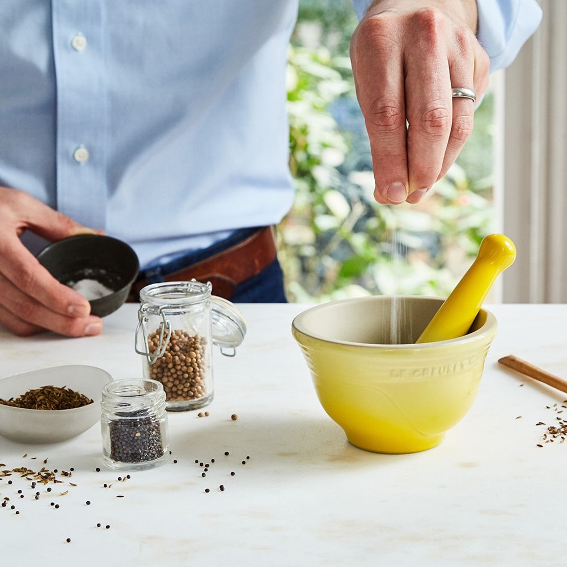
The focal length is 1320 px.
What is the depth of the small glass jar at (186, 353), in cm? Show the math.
Endpoints: (190, 281), (190, 410)
Physical size ~ 8.4 cm
Size in the image = 410 - 281 = 129 px
Distance from the camera = focal length * physical size / size in the image = 1320 * 8.4 / 129 = 86.0 cm
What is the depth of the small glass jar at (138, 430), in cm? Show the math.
Endpoints: (134, 378), (134, 469)
Physical size ~ 5.4 cm
Size in the image = 469 - 378 = 91 px
Distance from the camera = focal length * physical size / size in the image = 1320 * 5.4 / 91 = 78.3 cm
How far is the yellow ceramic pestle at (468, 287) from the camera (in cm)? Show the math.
Endpoints: (507, 236), (438, 342)
Physical size ~ 7.6 cm
Size in the image = sqrt((507 - 438)**2 + (342 - 236)**2) = 126 px
Distance from the camera = focal length * physical size / size in the image = 1320 * 7.6 / 126 = 79.6 cm
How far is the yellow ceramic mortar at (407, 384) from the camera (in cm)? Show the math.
Endpoints: (291, 333), (496, 333)
Physical size ~ 12.0 cm
Size in the image = 496 - 291 = 205 px
Distance from the camera = focal length * physical size / size in the image = 1320 * 12.0 / 205 = 77.3 cm
